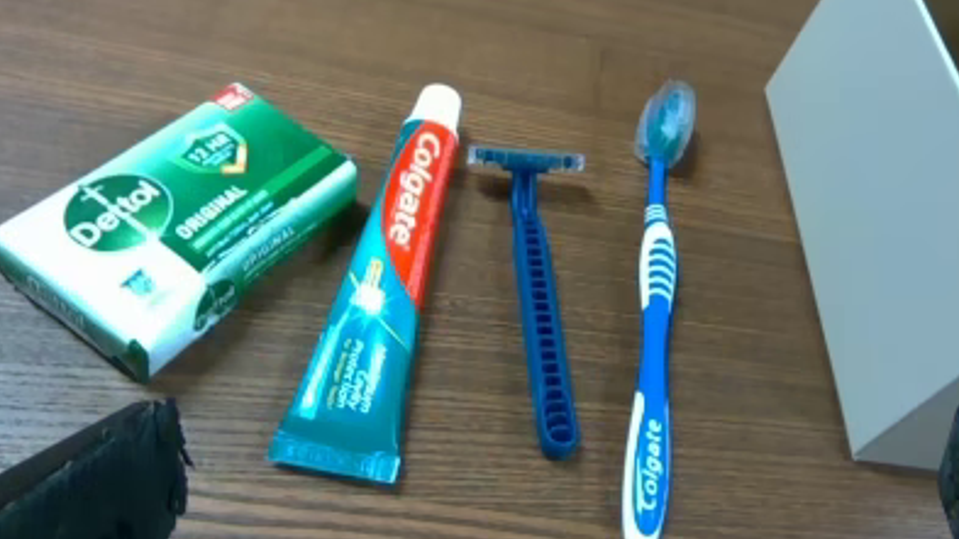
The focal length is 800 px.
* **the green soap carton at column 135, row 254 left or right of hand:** left
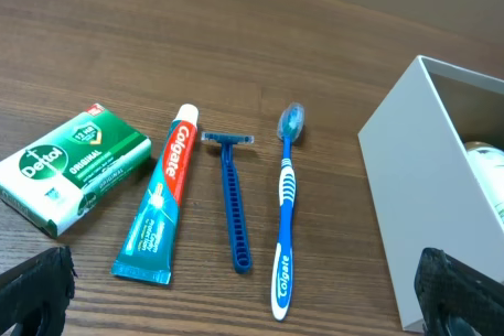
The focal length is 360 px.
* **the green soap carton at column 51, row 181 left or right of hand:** left
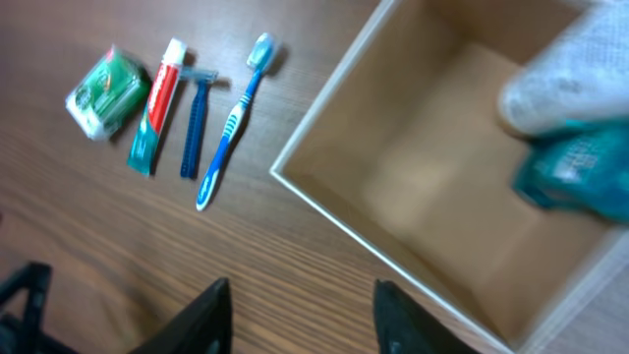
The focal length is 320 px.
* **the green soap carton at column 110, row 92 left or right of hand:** left
